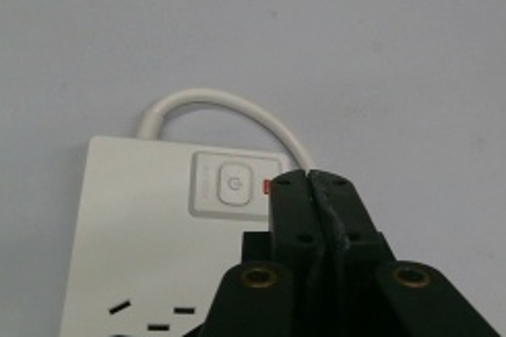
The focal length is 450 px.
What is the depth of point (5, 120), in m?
0.203
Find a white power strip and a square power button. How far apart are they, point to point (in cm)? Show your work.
White power strip: at (174, 197), depth: about 18.3 cm
Square power button: at (232, 178), depth: about 18.9 cm
Difference in the image plane: about 2.4 cm
Depth difference = 18.9 - 18.3 = 0.6 cm
Straight-line distance = sqrt(difference in the image plane^2 + depth difference^2) = sqrt(2.4^2 + 0.6^2) = 2.5 cm
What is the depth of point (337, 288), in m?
0.082
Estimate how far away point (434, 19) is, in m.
0.291
